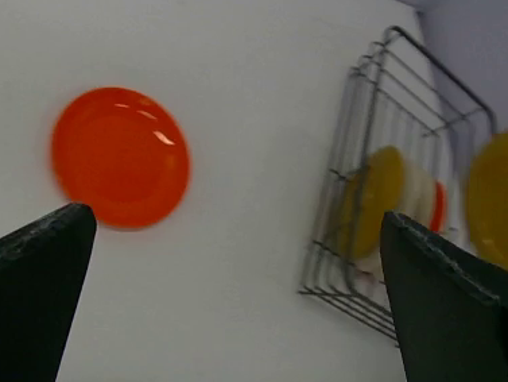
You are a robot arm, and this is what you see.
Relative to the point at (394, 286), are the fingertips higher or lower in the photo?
higher
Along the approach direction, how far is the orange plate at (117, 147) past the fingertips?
269mm
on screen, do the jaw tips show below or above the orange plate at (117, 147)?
below
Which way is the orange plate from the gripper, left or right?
left
